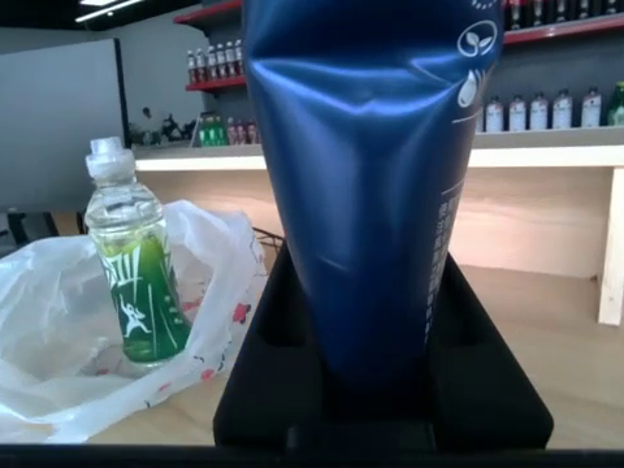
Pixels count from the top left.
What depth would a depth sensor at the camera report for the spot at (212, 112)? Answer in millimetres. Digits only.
2371
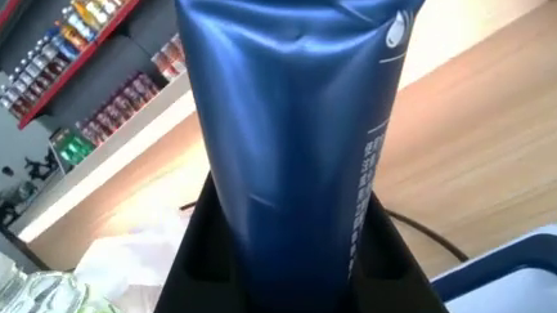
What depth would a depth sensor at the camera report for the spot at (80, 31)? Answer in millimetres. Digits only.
1841
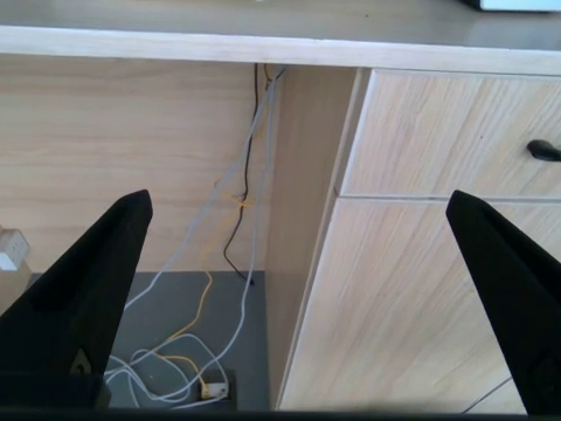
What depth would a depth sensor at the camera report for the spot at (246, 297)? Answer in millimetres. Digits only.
1190
